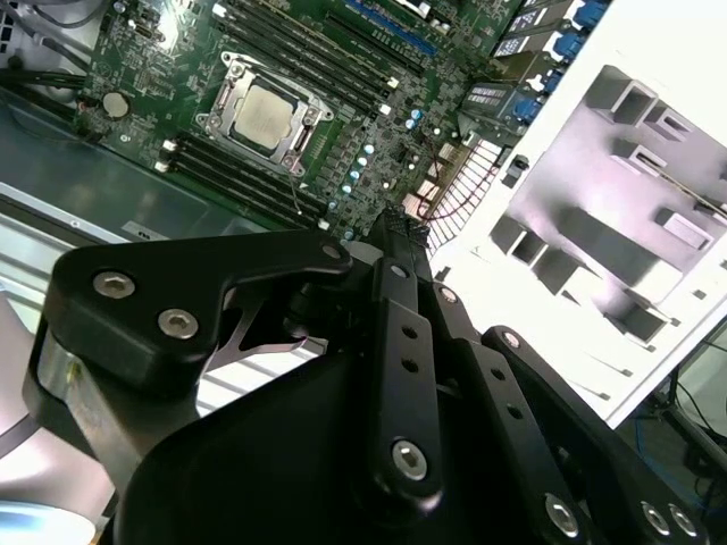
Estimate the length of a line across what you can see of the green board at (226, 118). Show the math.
Actual span ≈ 32.7 cm
Edges: (76, 118), (457, 118)
Span in pixels = 457 − 76 = 381 px
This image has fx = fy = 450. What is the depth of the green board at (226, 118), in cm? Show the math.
Distance from the camera = focal length × actual span ÷ span in pixels = 450 × 32.7 ÷ 381 = 38.6 cm
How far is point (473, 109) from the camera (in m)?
0.355
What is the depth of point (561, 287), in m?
0.435
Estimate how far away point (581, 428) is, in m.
0.093
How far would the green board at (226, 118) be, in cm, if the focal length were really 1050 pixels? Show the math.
Distance from the camera = focal length × actual span ÷ span in pixels = 1050 × 32.7 ÷ 381 = 90.1 cm
